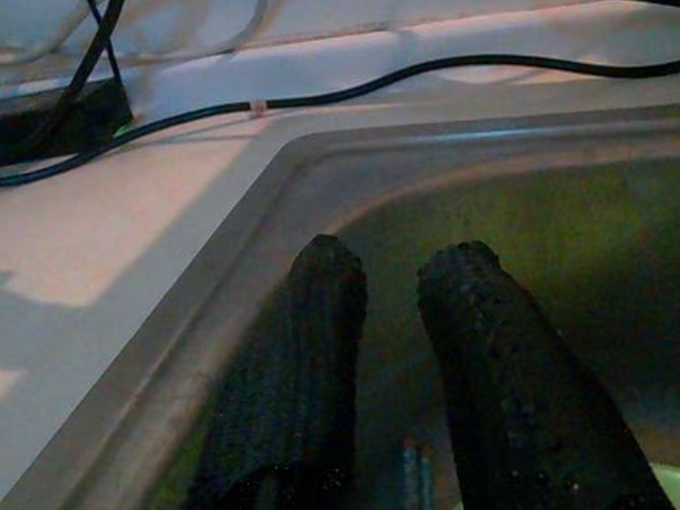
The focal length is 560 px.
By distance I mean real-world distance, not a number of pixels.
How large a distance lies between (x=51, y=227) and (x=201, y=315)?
140 millimetres

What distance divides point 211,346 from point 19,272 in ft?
0.411

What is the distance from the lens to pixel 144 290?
212 mm

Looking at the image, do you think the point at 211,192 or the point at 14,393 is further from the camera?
the point at 211,192

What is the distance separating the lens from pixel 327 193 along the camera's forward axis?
245mm

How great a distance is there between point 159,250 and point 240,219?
3.6 cm

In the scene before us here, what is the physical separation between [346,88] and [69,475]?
263mm

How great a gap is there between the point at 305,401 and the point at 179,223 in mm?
203

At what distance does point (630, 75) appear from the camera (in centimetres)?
28.0

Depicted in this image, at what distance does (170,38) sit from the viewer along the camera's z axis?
0.361 m

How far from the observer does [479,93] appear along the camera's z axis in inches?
11.85

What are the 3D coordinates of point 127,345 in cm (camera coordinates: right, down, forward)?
(-6.8, 2.9, 18.0)

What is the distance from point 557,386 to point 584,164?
197 millimetres

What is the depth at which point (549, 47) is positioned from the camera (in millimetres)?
293

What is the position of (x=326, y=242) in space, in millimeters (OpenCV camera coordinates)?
(-3, -2, 102)

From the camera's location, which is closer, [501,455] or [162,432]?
[501,455]

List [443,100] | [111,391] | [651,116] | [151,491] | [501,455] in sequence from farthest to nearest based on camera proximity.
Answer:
[443,100] > [651,116] > [111,391] > [151,491] > [501,455]

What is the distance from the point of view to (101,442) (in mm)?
147

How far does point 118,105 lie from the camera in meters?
0.366

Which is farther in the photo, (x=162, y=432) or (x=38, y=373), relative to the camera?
(x=38, y=373)

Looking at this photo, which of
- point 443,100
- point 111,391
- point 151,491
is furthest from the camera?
point 443,100

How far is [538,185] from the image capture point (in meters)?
0.239

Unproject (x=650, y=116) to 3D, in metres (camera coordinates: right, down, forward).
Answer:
(0.142, -0.063, 0.243)
